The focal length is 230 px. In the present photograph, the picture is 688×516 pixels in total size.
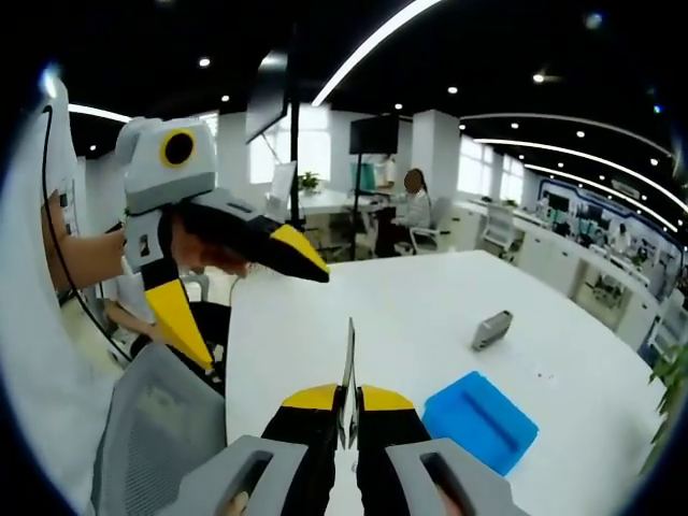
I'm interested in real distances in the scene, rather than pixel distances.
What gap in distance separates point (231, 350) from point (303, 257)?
0.38 m

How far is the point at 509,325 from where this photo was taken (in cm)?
43.1

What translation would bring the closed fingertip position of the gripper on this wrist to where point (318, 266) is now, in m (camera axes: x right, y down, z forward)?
(-0.022, -0.068, 0.018)

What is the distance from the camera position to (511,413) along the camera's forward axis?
0.23 meters

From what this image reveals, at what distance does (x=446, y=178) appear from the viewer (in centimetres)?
386.7

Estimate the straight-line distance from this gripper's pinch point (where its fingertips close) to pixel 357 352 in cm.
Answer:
32.2

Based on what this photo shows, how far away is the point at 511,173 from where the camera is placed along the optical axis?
4763 millimetres

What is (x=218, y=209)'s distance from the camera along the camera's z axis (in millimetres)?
140

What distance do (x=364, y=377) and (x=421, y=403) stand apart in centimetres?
11.2

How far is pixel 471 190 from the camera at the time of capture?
476.1cm

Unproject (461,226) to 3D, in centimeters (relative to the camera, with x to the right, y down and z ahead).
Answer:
(175.5, -76.1, 310.7)

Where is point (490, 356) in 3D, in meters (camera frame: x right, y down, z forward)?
(0.315, 0.176, 0.404)

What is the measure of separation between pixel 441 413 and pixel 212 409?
36.7cm

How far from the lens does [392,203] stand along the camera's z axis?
7.368 feet

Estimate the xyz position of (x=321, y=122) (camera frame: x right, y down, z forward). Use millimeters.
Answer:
(-505, -3129, 3832)

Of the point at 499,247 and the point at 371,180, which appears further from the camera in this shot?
the point at 499,247

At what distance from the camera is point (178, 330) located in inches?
3.24

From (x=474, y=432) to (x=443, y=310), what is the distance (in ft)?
1.18

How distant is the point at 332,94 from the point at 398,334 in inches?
182.42

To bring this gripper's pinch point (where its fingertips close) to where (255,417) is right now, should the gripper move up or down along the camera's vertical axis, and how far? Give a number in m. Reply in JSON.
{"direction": "down", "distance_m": 0.158}

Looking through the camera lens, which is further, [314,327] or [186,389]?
[314,327]

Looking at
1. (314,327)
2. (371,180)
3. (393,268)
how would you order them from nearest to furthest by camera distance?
1. (314,327)
2. (393,268)
3. (371,180)

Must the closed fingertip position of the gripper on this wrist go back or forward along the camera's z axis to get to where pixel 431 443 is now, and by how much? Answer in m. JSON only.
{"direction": "back", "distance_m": 0.074}

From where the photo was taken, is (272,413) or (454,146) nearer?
(272,413)

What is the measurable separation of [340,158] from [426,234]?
3014 mm

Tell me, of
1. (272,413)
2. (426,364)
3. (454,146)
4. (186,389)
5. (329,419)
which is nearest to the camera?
(329,419)

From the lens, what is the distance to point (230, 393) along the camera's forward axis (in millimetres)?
316
